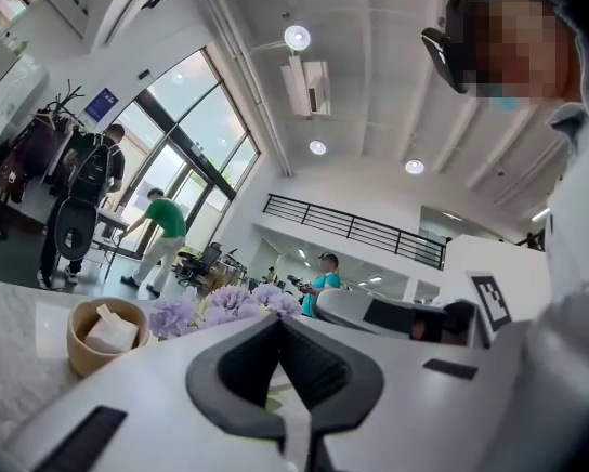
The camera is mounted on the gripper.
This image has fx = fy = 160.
distance from camera to the spot at (x=240, y=105)? Tell me briefly.
=> Around 3.75 m.
Figure out the depth difference between the spot at (x=254, y=270) and the closer spot at (x=306, y=123)
Tell me briefly.
=> My estimate is 1.78 m.
Which has the lower depth value, the spot at (x=225, y=247) or the spot at (x=323, y=167)? Tell me briefly.
=> The spot at (x=225, y=247) sits closer.
From this vantage point, how far off is the spot at (x=347, y=168)? Tell me briefly.
=> Approximately 6.22 m.
Distance from camera to the spot at (x=247, y=156): does it exceed 2 m? Write 1 for yes and 0 for no.
=> 1
Calculate the distance from the spot at (x=323, y=167) to the spot at (x=247, y=156). Tell me briefly.
=> Roughly 3.08 m in a straight line.
